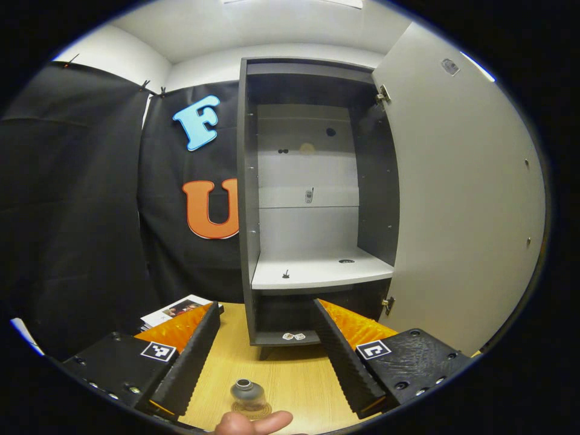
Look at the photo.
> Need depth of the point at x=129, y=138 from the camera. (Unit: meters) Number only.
0.607
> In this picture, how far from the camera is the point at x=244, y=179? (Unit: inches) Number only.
13.2
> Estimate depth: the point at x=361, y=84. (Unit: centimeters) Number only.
39.2
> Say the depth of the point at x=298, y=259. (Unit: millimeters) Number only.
526
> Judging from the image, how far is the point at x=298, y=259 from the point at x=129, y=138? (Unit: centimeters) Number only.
96.9
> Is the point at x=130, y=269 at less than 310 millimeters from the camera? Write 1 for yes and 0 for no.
0
